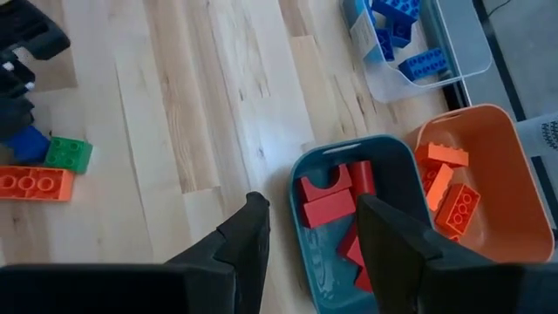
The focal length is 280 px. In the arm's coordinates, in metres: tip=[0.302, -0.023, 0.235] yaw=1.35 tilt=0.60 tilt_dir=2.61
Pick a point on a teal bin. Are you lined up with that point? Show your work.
Teal bin: pixel (337, 296)
Going straight down, the gripper lands at: (250, 216)
Error right in the picture ≈ 0.110 m
Error up in the picture ≈ -0.095 m
Picture right, in the arm's axes = (cos(yaw), sin(yaw)) = (cos(1.35), sin(1.35)) = (0.219, 0.976)
Picture up, in the arm's axes = (-sin(yaw), cos(yaw)) = (-0.976, 0.219)
Move = error right · picture right + error up · picture up = 0.110 · (0.219, 0.976) + (-0.095) · (-0.976, 0.219) = (0.117, 0.087) m
Target = tip + move = (0.302, -0.023) + (0.117, 0.087) = (0.419, 0.064) m
Distance to move = √(0.117² + 0.087²) = 0.146 m
Lined up (within 0.02 m)? 0.146 ≥ 0.02, so no
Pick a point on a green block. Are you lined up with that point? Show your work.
Green block: pixel (68, 153)
Going straight down, the gripper lands at: (250, 216)
Error right in the picture ≈ -0.193 m
Error up in the picture ≈ 0.060 m
Picture right, in the arm's axes = (cos(yaw), sin(yaw)) = (cos(1.35), sin(1.35)) = (0.219, 0.976)
Picture up, in the arm's axes = (-sin(yaw), cos(yaw)) = (-0.976, 0.219)
Move = error right · picture right + error up · picture up = -0.193 · (0.219, 0.976) + 0.060 · (-0.976, 0.219) = (-0.101, -0.175) m
Target = tip + move = (0.302, -0.023) + (-0.101, -0.175) = (0.201, -0.198) m
Distance to move = √((-0.101)² + (-0.175)²) = 0.202 m
Lined up (within 0.02 m)? 0.202 ≥ 0.02, so no
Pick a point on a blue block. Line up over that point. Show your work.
Blue block: pixel (427, 64)
Going straight down, the gripper lands at: (250, 216)
Error right in the picture ≈ 0.244 m
Error up in the picture ≈ 0.217 m
Picture right, in the arm's axes = (cos(yaw), sin(yaw)) = (cos(1.35), sin(1.35)) = (0.219, 0.976)
Picture up, in the arm's axes = (-sin(yaw), cos(yaw)) = (-0.976, 0.219)
Move = error right · picture right + error up · picture up = 0.244 · (0.219, 0.976) + 0.217 · (-0.976, 0.219) = (-0.158, 0.286) m
Target = tip + move = (0.302, -0.023) + (-0.158, 0.286) = (0.144, 0.263) m
Distance to move = √((-0.158)² + 0.286²) = 0.327 m
Lined up to begin with (within 0.02 m)? 0.327 ≥ 0.02, so no
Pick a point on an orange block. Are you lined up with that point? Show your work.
Orange block: pixel (30, 183)
Going straight down, the gripper lands at: (250, 216)
Error right in the picture ≈ -0.224 m
Error up in the picture ≈ 0.029 m
Picture right, in the arm's axes = (cos(yaw), sin(yaw)) = (cos(1.35), sin(1.35)) = (0.219, 0.976)
Picture up, in the arm's axes = (-sin(yaw), cos(yaw)) = (-0.976, 0.219)
Move = error right · picture right + error up · picture up = -0.224 · (0.219, 0.976) + 0.029 · (-0.976, 0.219) = (-0.077, -0.212) m
Target = tip + move = (0.302, -0.023) + (-0.077, -0.212) = (0.225, -0.235) m
Distance to move = √((-0.077)² + (-0.212)²) = 0.226 m
Lined up (within 0.02 m)? 0.226 ≥ 0.02, so no
